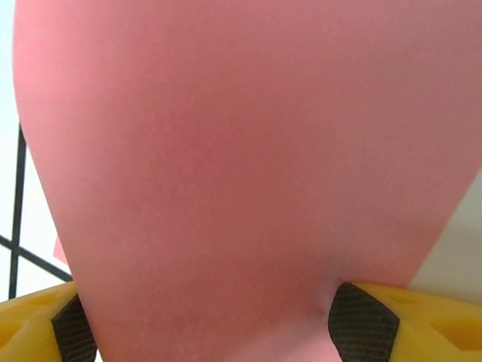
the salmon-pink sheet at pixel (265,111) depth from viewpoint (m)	0.081
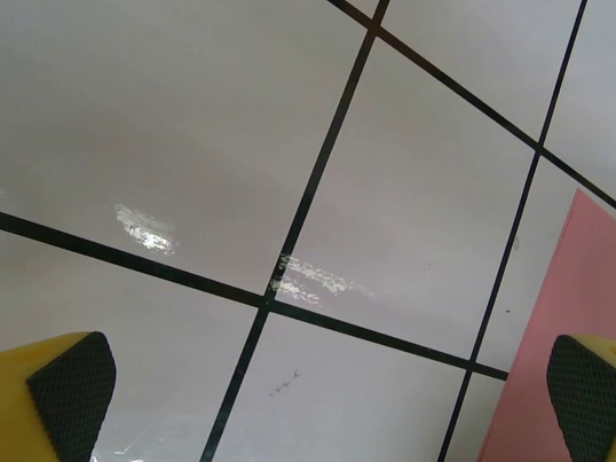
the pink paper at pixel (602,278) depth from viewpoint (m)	0.233
